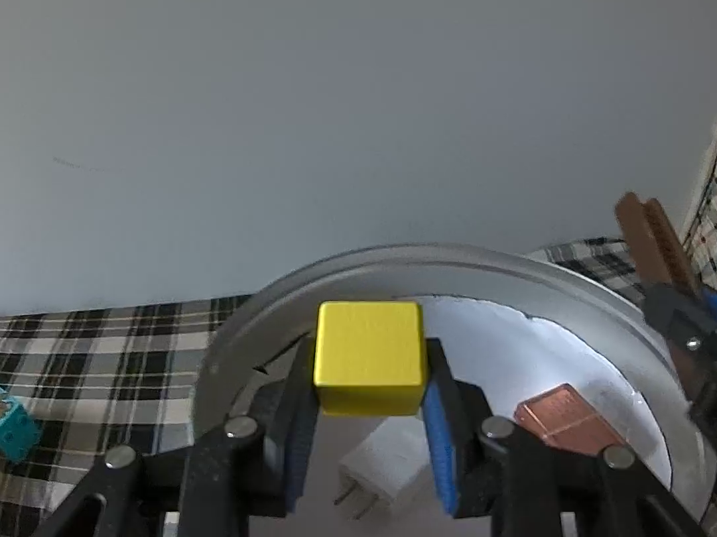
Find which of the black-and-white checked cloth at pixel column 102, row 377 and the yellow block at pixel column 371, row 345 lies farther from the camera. black-and-white checked cloth
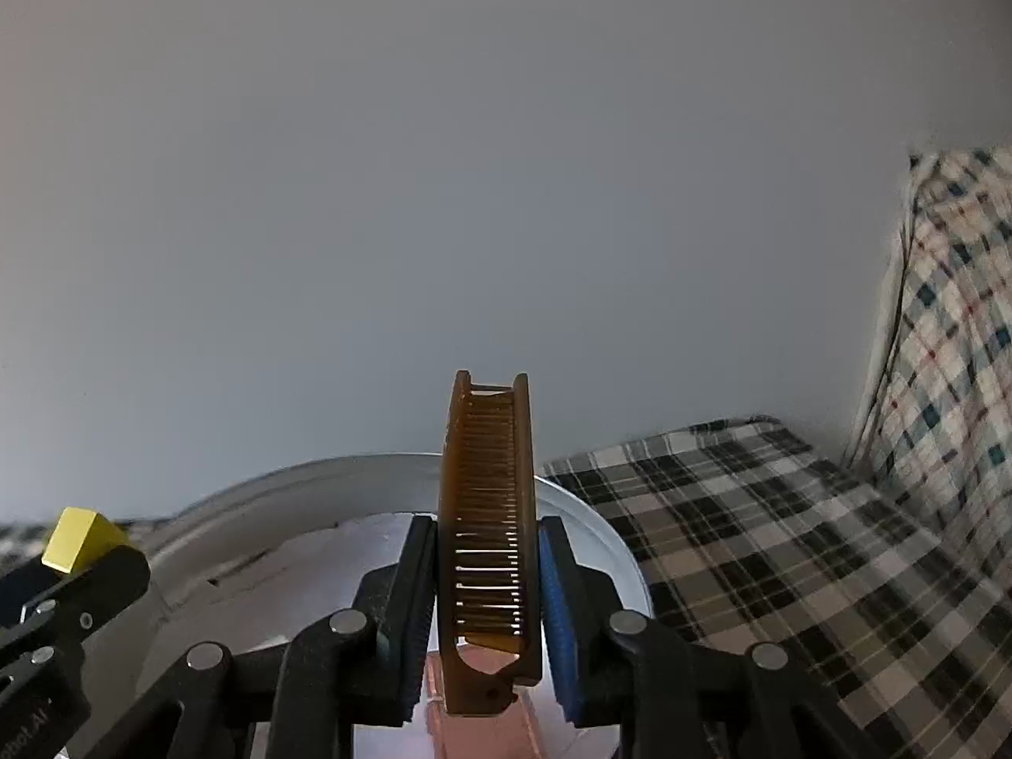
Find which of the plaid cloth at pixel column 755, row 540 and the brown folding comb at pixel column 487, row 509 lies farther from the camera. plaid cloth
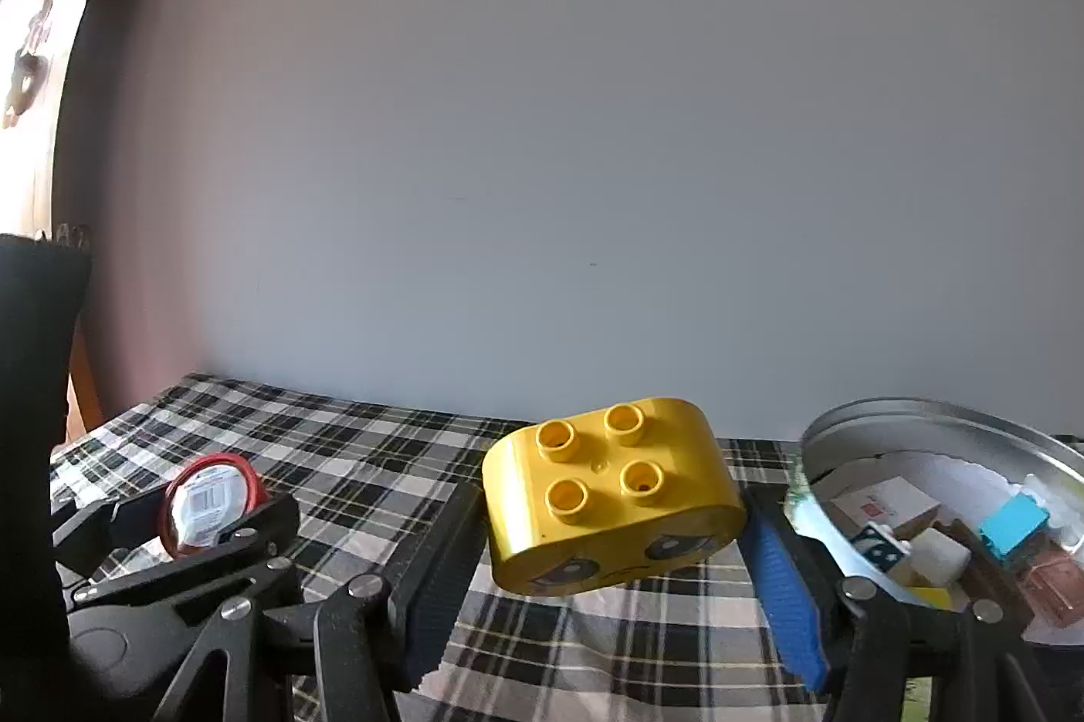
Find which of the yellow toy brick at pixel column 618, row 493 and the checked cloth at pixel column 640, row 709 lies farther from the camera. checked cloth
